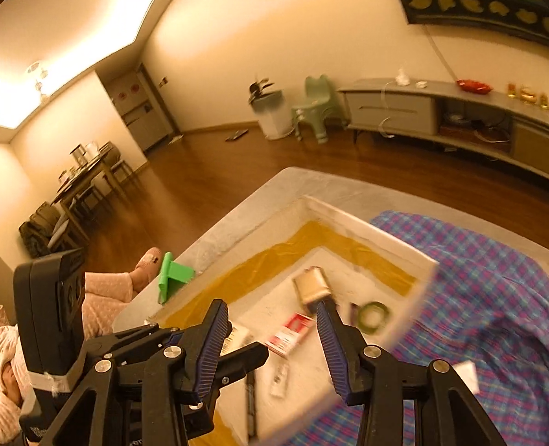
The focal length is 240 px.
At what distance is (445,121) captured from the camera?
3.539ft

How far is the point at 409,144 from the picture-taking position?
1.442 metres

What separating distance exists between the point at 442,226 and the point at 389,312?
0.583 ft

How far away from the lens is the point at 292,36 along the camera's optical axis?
160.2 cm

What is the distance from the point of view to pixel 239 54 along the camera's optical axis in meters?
2.157

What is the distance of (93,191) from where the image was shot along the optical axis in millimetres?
3207

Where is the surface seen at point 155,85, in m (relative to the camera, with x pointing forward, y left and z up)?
(4.089, 2.469, 2.983)

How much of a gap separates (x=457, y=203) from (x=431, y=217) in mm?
822

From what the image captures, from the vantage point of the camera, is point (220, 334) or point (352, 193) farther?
point (352, 193)

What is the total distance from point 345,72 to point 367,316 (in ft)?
6.102

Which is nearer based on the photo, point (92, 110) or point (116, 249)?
point (116, 249)

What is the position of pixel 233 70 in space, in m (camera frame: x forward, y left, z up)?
(2.425, 0.475, 1.804)

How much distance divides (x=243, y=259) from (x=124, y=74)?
6.101 metres

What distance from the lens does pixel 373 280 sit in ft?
1.067

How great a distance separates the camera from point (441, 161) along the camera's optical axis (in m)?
1.191

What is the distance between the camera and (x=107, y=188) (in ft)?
11.405

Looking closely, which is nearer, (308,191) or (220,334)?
(220,334)

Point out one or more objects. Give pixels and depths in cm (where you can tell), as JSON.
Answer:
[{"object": "seated person", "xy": [16, 354]}, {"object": "box", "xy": [424, 287], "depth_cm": 19.0}]
